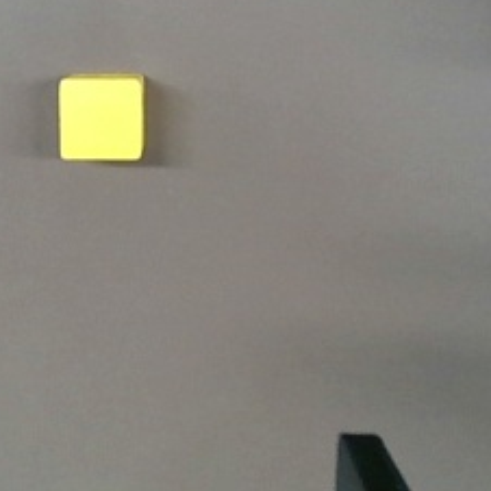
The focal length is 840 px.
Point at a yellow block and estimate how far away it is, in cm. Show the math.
Position in the image: (101, 103)
Opposite edges: (102, 74), (102, 159)
Apparent span = 159 - 74 = 85 px
Actual span ≈ 5.2 cm
Distance from the camera = focal length * actual span / apparent span = 840 * 5.2 / 85 = 51.4 cm
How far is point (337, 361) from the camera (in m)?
0.573
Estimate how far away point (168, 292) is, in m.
0.573
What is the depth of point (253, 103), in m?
0.550
